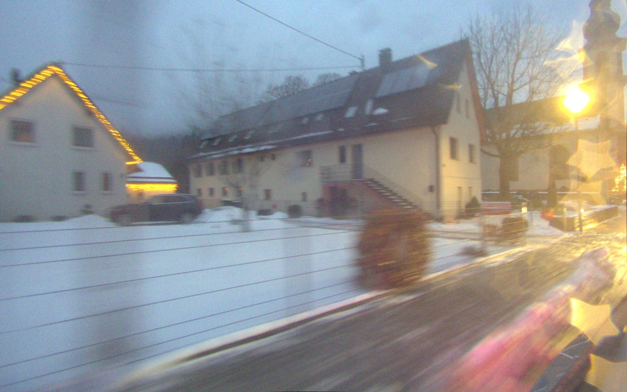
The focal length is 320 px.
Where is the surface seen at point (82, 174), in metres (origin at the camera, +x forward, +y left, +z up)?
(19.90, 13.93, 1.07)

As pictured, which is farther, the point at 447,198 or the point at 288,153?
the point at 288,153

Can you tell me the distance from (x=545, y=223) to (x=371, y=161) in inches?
351

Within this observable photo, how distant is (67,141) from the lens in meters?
19.3

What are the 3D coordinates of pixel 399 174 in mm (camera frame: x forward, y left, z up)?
(18053, -5047, 938)

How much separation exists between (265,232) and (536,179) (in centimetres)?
4661

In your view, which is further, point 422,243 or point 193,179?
point 193,179

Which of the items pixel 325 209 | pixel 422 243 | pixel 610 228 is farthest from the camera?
pixel 325 209

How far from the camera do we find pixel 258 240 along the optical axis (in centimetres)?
854

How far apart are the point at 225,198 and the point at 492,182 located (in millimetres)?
39095

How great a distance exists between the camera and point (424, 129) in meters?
17.1

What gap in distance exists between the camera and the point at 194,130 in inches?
393

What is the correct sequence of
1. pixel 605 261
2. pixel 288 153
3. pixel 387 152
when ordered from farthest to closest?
pixel 288 153
pixel 387 152
pixel 605 261

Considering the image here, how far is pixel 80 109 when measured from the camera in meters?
19.8

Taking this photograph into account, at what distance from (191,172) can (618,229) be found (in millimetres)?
31791

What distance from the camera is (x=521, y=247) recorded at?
7.87 meters

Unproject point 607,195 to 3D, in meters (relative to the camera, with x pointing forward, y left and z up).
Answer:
(28.74, -26.40, -0.25)

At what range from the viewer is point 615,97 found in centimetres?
4112

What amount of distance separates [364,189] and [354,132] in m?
3.37

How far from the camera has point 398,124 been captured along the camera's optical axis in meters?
17.5

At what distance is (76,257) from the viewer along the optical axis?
6.27 metres

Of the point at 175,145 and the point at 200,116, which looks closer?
the point at 200,116

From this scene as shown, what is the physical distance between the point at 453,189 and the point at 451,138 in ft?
9.41
